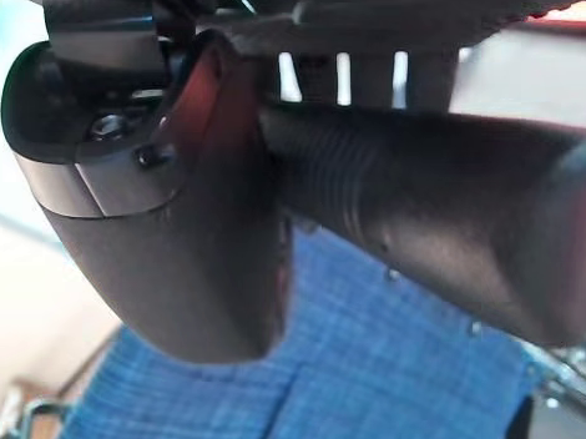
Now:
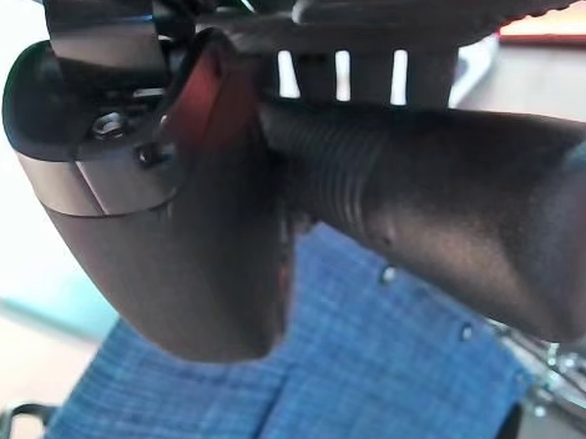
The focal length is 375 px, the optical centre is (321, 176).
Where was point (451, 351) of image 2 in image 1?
[461, 345]
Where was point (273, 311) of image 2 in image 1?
on the gripper
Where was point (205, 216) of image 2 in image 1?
on the gripper
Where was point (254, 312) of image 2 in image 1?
on the gripper
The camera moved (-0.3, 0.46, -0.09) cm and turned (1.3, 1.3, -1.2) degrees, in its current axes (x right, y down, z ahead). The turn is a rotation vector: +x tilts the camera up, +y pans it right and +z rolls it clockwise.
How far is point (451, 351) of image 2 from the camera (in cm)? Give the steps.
In image 1: (461, 345)
Lens distortion: small
Without the rotation = (461, 345) rotated by (-1.3, -1.3, 1.2) degrees = (449, 357)
Parallax in y = 357 - 351 = 6 px, too small to triangulate
Depth ≈ 32.2 cm
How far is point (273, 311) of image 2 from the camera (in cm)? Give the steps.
In image 1: it moves with the camera, so can't triangulate
Depth ≈ 8.3 cm
